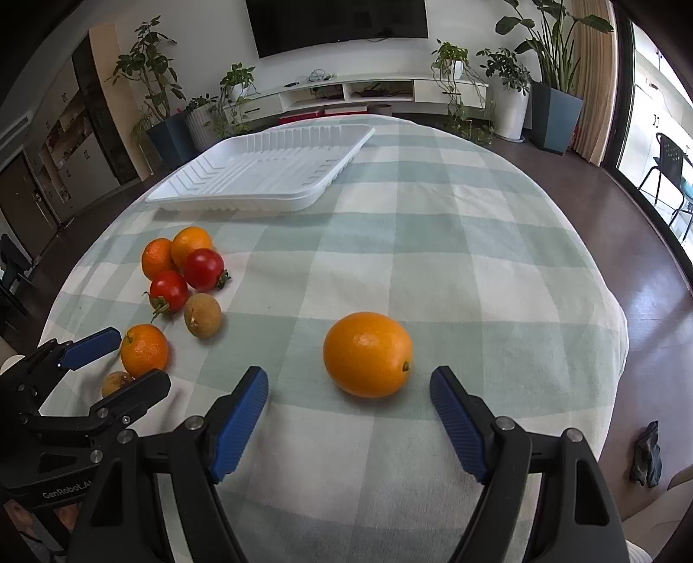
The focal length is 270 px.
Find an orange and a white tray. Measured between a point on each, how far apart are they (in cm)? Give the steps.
Orange: at (367, 348), depth ≈ 10.4 cm
White tray: at (282, 169), depth ≈ 29.5 cm
Gap in the image plane ≈ 20.3 cm
Depth gap = 29.5 - 10.4 = 19.1 cm
Distance = sqrt(gap in the image plane^2 + depth gap^2) = sqrt(20.3^2 + 19.1^2) = 27.9 cm
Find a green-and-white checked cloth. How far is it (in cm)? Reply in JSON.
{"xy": [432, 233], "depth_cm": 18.7}
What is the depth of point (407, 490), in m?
0.092
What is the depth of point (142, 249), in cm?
24.3
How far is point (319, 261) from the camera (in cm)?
18.1
